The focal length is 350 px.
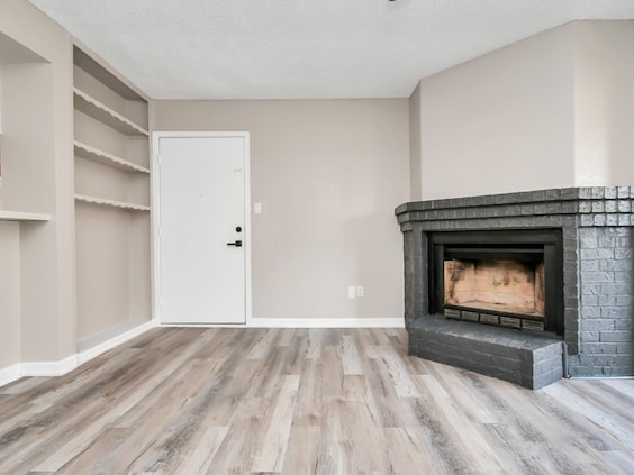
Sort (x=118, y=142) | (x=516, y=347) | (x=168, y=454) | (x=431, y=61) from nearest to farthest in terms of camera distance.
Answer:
(x=168, y=454), (x=516, y=347), (x=431, y=61), (x=118, y=142)

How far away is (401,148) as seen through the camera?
3.57 meters

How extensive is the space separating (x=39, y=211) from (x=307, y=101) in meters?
2.47

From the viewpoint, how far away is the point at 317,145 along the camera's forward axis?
11.8 ft

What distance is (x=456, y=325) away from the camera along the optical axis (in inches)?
105

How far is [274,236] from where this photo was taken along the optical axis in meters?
3.63

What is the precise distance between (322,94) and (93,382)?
10.0ft

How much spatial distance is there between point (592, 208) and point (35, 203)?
3616mm

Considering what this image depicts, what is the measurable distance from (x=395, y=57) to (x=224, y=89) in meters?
1.63

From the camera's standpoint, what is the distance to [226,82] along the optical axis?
127 inches

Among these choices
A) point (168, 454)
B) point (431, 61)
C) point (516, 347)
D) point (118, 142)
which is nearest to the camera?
point (168, 454)

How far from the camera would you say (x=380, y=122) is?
3.57 meters

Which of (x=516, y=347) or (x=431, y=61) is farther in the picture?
(x=431, y=61)

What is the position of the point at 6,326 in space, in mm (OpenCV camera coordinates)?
(-2025, 579, 2315)

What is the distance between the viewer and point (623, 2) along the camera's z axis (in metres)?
2.10

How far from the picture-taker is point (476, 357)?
2344mm

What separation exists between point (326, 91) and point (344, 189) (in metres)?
0.97

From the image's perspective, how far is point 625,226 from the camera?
2.16 m

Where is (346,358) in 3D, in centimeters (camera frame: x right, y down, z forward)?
(23, 93, 265)

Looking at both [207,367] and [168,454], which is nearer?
[168,454]

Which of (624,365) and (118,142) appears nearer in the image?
(624,365)

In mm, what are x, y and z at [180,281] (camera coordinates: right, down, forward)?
(-1423, 458, 3670)

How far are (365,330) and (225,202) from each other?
1947mm
